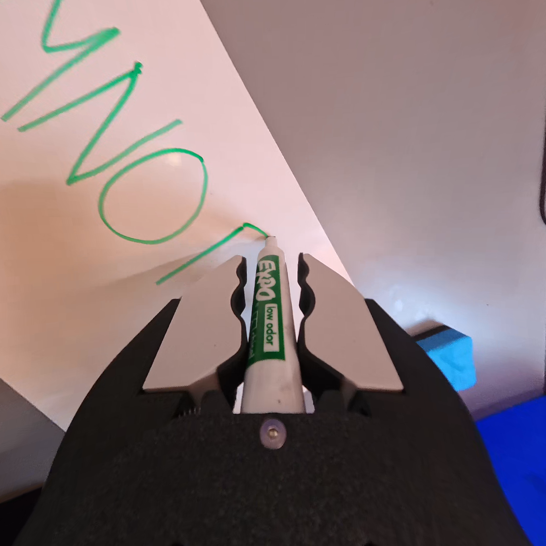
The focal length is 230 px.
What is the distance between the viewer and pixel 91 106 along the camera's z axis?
12.8 cm

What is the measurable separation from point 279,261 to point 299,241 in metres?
0.05

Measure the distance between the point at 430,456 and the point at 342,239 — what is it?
0.14 metres

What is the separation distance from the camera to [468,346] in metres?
0.19

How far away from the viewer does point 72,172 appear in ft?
0.43

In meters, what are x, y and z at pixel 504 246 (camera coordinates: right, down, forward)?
(0.201, -0.023, 0.199)

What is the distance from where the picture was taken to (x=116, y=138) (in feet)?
0.44

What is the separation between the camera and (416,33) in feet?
0.50

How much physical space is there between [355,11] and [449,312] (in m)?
0.23

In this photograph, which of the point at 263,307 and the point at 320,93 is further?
the point at 320,93

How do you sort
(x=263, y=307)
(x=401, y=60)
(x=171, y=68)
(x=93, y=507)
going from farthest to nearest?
1. (x=401, y=60)
2. (x=171, y=68)
3. (x=263, y=307)
4. (x=93, y=507)

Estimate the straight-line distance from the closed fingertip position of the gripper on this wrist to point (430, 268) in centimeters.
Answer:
13.9

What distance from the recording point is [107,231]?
142 mm

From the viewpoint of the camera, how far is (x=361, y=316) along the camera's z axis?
85 millimetres

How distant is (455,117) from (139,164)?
22.2 centimetres

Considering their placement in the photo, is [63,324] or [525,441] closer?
[63,324]

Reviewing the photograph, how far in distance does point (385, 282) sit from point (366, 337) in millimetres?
125

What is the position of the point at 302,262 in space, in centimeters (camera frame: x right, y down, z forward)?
(1.6, -0.6, 12.3)

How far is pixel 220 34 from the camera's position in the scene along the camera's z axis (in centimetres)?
13.3

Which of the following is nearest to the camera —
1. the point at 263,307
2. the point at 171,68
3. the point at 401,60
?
the point at 263,307

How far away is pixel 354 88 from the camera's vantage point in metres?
0.15

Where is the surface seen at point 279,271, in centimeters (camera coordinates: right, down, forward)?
(0.3, -0.1, 11.1)

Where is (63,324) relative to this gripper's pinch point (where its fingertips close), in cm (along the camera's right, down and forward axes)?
(-13.5, 4.2, 0.4)

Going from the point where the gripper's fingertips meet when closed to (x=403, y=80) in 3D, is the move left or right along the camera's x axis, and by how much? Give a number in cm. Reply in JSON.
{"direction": "right", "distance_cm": 8.9}

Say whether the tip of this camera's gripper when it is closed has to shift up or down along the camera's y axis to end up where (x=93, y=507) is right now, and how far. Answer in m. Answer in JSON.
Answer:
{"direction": "down", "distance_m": 0.049}

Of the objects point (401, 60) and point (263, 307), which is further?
point (401, 60)
